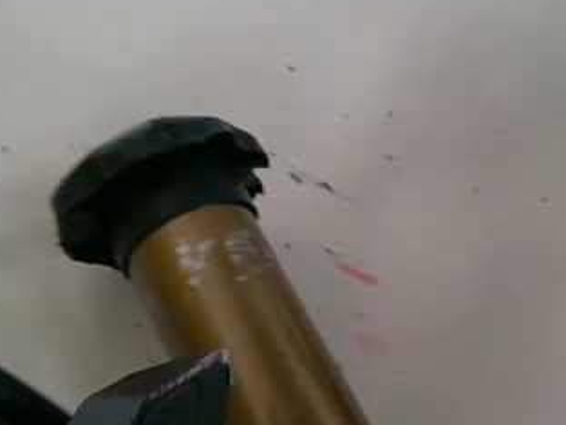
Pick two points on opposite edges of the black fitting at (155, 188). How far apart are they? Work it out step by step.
Real size ~ 4.4 cm
Edge pixels: (59, 233), (257, 141)
Size in pixels = sqrt((257 - 59)**2 + (233 - 141)**2) = 218 px
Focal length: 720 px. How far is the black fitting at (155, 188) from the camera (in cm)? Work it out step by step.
Depth = focal length * real size / size in pixels = 720 * 4.4 / 218 = 14.5 cm
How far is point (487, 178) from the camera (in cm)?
21.2
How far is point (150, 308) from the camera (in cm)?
14.1
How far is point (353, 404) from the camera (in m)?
0.136
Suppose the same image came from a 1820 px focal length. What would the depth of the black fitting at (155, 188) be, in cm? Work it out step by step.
Depth = focal length * real size / size in pixels = 1820 * 4.4 / 218 = 36.7 cm
